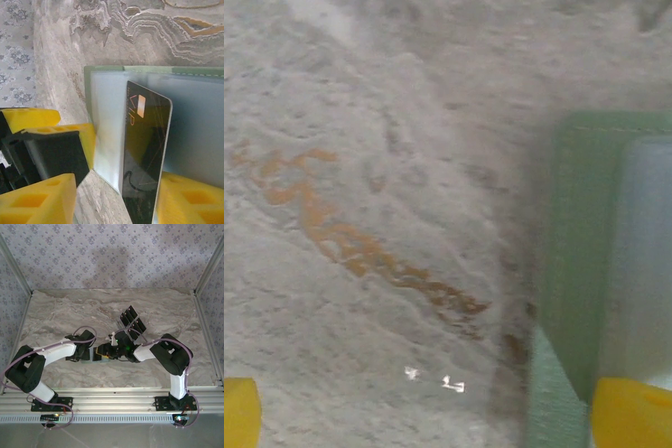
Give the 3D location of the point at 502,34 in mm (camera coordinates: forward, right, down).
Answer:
(93, 11, -39)

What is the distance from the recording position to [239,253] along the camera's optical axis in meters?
0.108

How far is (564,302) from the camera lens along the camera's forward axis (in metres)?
0.099

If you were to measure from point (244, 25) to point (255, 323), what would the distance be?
0.238 feet

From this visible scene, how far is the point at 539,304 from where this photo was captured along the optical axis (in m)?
0.100

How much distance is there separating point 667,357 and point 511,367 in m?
0.033

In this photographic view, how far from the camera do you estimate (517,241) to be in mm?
99

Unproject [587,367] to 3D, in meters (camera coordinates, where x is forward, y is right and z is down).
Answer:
(0.100, 0.031, 0.032)

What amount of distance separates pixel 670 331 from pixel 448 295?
47 mm

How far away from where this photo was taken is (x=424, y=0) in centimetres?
9.4

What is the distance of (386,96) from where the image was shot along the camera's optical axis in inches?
3.86

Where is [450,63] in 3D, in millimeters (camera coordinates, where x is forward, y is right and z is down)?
(95, 1, -34)

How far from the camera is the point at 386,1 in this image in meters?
0.095

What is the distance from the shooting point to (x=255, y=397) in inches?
3.49

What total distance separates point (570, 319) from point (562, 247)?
0.016 metres

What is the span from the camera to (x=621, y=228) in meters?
0.092

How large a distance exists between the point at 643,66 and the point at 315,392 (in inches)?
4.21
